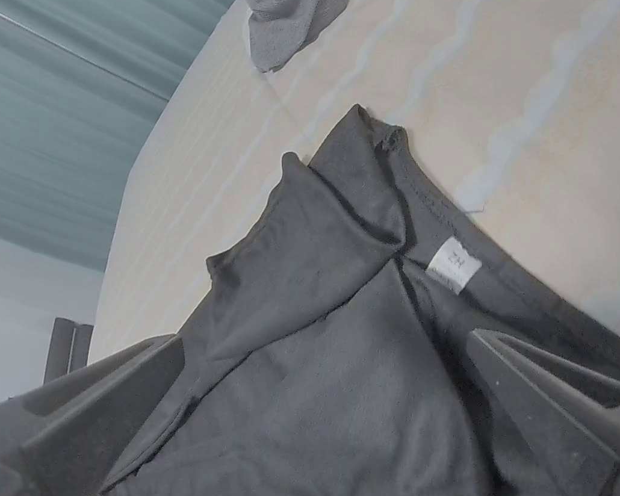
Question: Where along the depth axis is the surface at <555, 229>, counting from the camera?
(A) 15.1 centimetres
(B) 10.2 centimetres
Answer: B

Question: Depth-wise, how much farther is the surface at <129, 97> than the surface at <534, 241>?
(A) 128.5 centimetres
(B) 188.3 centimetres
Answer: A

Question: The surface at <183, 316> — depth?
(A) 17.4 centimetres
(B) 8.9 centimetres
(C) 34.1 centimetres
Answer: C

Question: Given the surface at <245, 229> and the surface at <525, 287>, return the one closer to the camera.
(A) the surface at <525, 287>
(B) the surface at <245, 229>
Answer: A

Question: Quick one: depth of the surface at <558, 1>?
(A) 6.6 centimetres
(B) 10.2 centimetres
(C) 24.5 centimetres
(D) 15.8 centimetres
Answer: B

